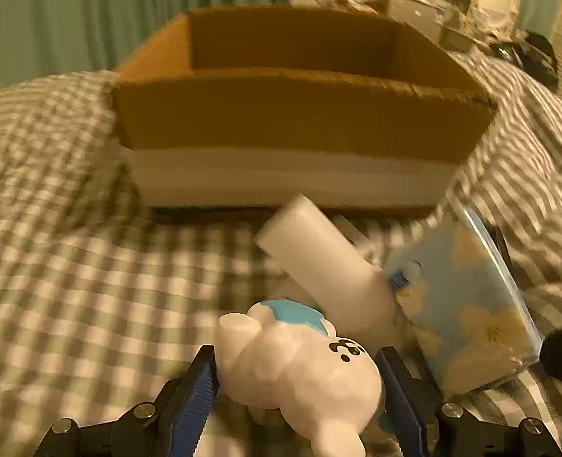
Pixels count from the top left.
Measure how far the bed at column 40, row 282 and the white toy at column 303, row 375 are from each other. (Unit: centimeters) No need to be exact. Roughly 14 cm in a straight line.
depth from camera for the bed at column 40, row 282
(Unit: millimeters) Close to 122 mm.
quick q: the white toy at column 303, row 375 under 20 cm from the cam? yes
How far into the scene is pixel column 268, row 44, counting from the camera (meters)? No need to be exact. 0.27 m or so.
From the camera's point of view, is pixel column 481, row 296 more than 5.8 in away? no
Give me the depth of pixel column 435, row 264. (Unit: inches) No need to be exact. Somewhere near 5 in.
